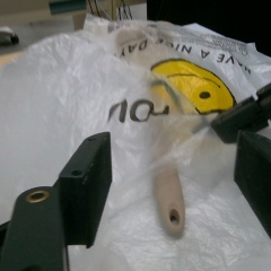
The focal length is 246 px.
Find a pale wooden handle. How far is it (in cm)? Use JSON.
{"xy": [168, 200], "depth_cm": 20.4}
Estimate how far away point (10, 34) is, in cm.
175.9
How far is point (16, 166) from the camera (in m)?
0.23
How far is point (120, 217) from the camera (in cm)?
20.1
